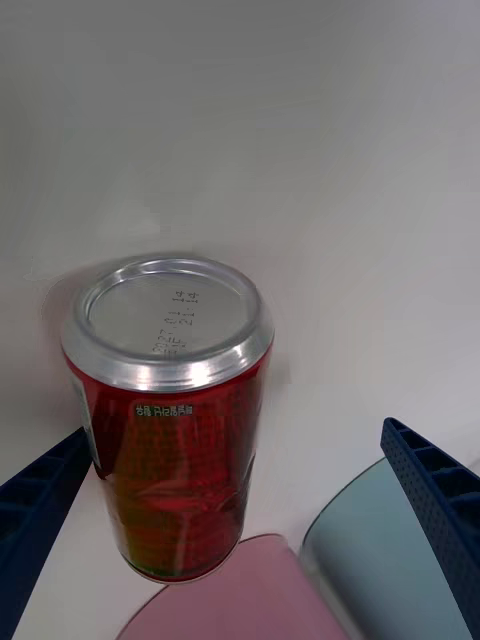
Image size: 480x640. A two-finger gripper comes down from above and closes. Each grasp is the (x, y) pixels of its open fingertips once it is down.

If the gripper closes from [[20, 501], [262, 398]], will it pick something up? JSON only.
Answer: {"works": true}

